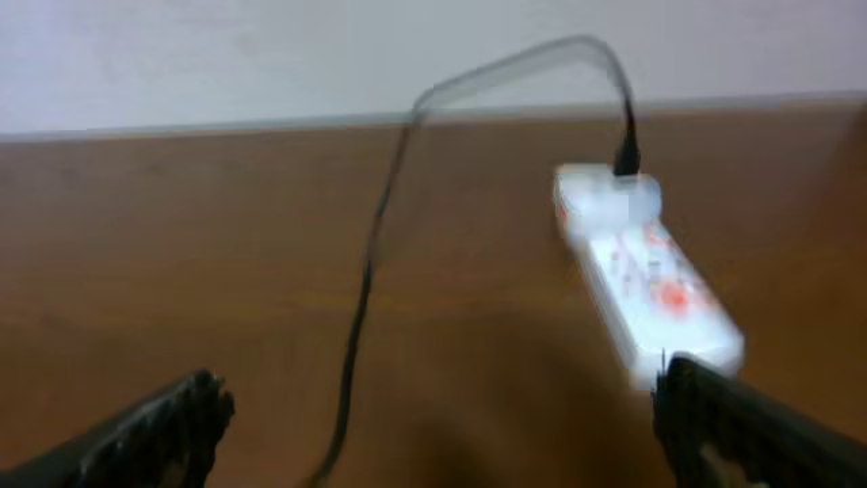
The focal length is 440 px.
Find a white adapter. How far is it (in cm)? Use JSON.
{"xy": [667, 319], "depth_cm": 25.3}
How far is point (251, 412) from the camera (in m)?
0.249
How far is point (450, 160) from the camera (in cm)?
47.6
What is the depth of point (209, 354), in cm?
28.5
